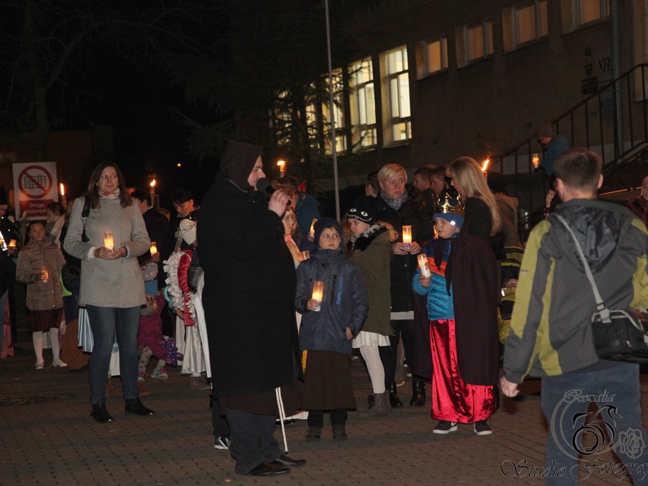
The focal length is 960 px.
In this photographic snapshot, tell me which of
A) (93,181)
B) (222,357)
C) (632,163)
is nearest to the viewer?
(222,357)

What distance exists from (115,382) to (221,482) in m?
5.03

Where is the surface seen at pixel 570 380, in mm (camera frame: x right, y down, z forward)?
(1153, 643, 4507)

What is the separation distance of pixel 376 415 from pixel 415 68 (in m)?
20.8

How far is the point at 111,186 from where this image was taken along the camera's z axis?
28.3 feet

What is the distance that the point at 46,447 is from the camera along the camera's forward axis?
25.3ft

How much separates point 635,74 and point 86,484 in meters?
14.9

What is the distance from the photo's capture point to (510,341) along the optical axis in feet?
14.7

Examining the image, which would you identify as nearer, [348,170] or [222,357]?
[222,357]

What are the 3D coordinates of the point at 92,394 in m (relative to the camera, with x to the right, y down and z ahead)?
(-2.09, 1.36, 8.66)

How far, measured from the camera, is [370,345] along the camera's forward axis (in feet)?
27.8

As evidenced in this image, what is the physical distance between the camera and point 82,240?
861cm

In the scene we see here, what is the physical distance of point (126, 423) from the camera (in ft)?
28.1

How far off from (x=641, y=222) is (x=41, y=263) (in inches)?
370

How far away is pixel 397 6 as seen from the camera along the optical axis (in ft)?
93.6

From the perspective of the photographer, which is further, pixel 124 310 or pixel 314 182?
pixel 314 182

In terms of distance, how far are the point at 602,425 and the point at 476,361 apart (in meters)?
2.35

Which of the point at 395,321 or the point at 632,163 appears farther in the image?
the point at 632,163

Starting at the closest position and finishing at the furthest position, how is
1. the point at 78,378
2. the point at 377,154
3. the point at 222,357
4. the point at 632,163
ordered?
the point at 222,357 → the point at 78,378 → the point at 632,163 → the point at 377,154

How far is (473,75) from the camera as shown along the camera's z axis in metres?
25.0

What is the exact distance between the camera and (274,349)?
6.34 metres

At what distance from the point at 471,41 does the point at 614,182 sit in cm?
982

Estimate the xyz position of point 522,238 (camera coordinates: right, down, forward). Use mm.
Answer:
(3734, -80, 18105)
